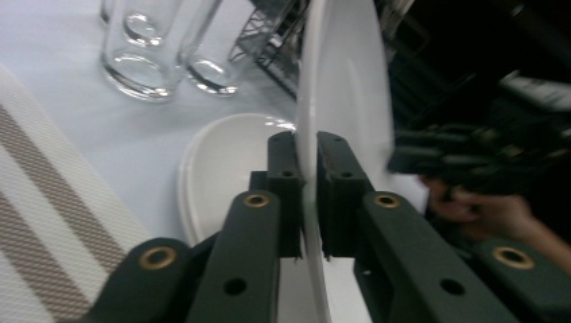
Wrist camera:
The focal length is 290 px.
Question: How far does the plate at (344,80) lie from the point of view of this shot? I need it in m. Round it.
Answer: 0.20 metres

Question: what depth is the spot at pixel (163,117) at
I need it in m. Round it.
Answer: 0.22 metres

Question: what depth is the spot at pixel (151,58) at
I need it in m. Round it.
Answer: 0.20 metres

Question: I need to know: is the spot at pixel (170,198) over 0.13 metres from the camera? Reply YES or NO.
Answer: YES

